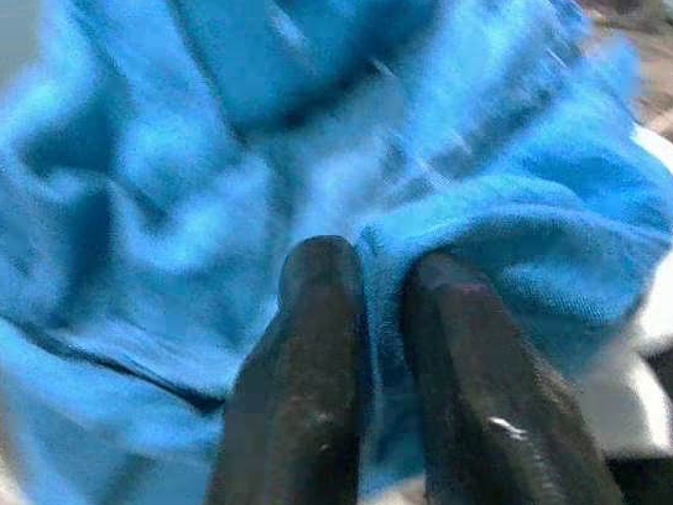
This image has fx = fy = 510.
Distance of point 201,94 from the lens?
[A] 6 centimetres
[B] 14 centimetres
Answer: [B]
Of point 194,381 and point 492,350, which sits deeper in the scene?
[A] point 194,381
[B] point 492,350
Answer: [A]
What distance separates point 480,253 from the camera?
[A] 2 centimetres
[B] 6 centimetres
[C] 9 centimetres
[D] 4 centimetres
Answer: [C]
